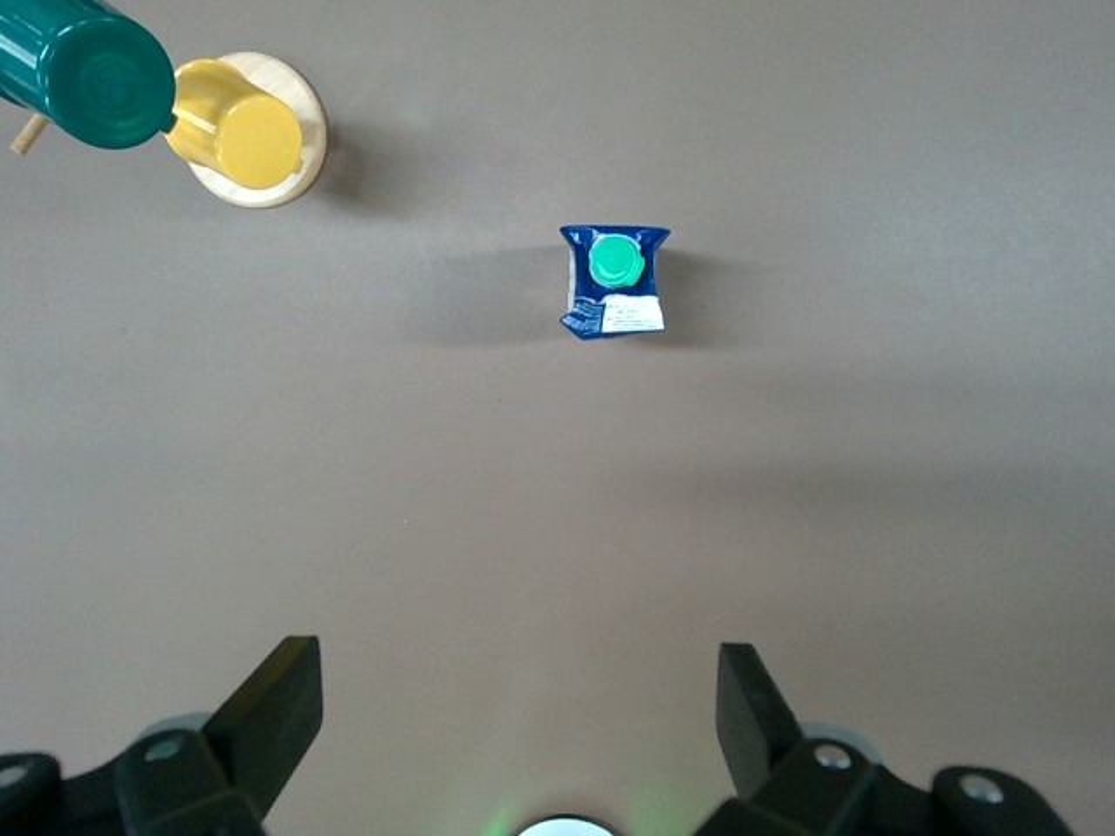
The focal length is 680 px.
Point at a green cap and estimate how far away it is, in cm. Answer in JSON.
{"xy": [617, 262], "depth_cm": 41.9}
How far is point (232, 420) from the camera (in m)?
0.663
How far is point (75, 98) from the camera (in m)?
0.346
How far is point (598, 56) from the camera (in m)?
0.582
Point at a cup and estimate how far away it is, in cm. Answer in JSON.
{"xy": [82, 65], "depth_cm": 34.1}
